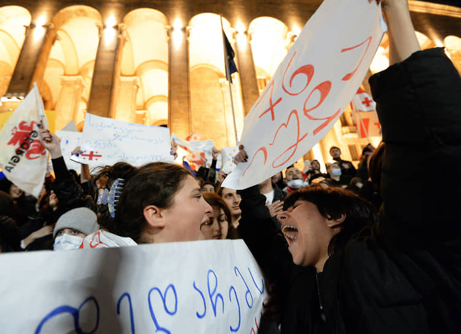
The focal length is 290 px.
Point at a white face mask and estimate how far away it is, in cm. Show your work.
Position in the image: (67, 242)
Endpoints: (53, 245), (83, 240)
Size in the image = √((83 - 53)² + (245 - 240)²) = 30 px
True size ≈ 13.0 cm
Distance from the camera = focal length · true size / size in the image = 290 · 13.0 / 30 = 125.7 cm
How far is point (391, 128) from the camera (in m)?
0.70
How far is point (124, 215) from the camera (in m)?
1.01
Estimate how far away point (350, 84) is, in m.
0.79
